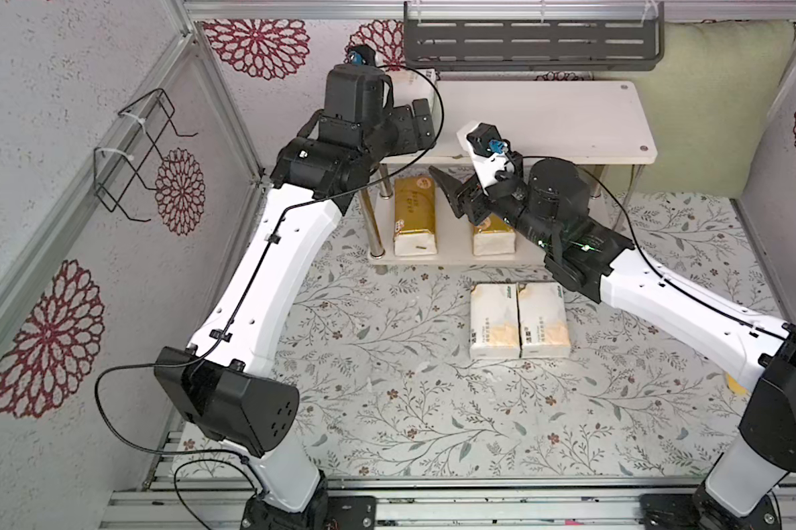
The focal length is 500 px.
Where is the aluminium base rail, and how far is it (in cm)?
(184, 526), 75.5 cm
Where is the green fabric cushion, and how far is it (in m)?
(703, 107), 1.001 m
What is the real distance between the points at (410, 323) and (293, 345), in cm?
22.2
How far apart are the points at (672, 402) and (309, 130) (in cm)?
75.0
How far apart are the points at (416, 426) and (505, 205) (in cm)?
44.8
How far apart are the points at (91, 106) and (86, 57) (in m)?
0.071
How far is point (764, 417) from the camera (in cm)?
46.5
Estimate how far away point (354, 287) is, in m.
1.029
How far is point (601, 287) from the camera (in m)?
0.569
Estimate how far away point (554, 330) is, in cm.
89.9
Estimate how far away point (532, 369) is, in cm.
91.5
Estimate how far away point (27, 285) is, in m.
0.596
